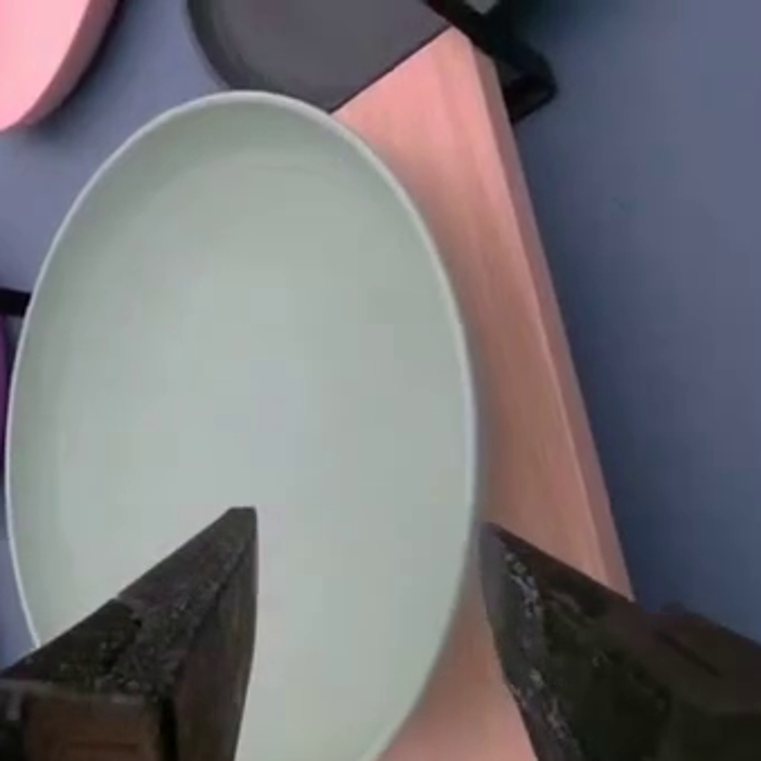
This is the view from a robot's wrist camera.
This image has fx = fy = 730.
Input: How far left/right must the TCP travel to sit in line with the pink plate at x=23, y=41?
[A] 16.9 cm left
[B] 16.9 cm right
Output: A
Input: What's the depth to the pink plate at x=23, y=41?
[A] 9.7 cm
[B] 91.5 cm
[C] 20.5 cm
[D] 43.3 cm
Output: D
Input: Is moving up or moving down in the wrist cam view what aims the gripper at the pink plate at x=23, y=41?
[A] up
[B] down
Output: A
